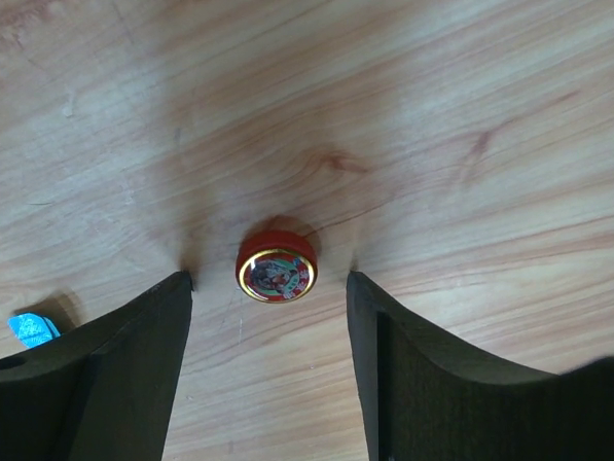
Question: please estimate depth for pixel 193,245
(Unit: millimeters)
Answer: The camera is 139 millimeters from pixel 193,245.

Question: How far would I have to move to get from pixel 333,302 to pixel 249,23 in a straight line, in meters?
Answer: Straight line: 0.10 meters.

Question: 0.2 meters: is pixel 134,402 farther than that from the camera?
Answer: No

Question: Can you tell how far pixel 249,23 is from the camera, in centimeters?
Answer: Maybe 10 centimeters.

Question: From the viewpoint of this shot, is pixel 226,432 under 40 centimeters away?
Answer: Yes

